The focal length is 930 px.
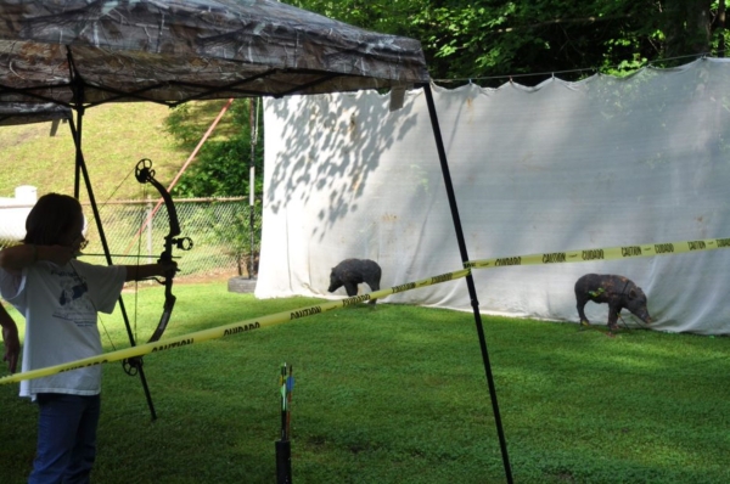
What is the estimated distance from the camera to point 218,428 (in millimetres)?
6039

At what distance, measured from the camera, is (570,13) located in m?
15.4

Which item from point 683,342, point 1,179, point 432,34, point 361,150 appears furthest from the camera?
point 1,179

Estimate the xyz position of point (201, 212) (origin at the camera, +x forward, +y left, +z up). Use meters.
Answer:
(16.55, 2.91, 0.53)

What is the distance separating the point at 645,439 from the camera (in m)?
5.61

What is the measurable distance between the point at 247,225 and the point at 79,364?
12.9 meters

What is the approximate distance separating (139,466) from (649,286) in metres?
6.27

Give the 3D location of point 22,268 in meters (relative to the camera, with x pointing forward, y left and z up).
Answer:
(3.79, 1.39, -0.11)

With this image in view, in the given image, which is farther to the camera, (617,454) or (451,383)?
(451,383)

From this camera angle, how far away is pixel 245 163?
21328mm

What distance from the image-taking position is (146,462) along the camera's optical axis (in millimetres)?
5309

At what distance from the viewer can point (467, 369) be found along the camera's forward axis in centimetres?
788

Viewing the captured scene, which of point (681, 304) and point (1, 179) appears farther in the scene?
point (1, 179)

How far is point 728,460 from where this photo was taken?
5.14m

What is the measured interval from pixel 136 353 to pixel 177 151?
879 inches

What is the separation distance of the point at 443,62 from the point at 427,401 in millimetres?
12580

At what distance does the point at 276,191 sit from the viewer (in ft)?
42.8

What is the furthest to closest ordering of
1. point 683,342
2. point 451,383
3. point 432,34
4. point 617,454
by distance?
point 432,34 > point 683,342 > point 451,383 > point 617,454

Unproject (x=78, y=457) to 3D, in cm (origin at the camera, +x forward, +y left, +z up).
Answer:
(401, 123, -93)

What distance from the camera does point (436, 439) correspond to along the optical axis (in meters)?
5.64

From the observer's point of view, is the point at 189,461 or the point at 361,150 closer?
the point at 189,461

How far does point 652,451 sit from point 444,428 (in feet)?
4.17

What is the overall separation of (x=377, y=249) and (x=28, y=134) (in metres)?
18.4
